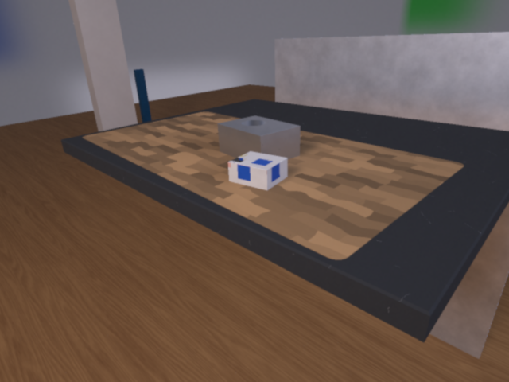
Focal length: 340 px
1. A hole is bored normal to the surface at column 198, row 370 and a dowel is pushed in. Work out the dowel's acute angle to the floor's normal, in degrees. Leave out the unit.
0
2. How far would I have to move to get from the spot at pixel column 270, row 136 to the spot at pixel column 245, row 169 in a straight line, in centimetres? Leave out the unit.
8.7
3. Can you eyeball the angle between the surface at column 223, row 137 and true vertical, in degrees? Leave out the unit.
0
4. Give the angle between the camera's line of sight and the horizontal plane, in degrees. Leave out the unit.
24
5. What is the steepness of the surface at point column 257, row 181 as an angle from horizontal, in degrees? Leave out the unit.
90
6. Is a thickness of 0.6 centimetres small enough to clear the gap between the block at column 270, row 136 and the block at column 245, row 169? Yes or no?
Yes.
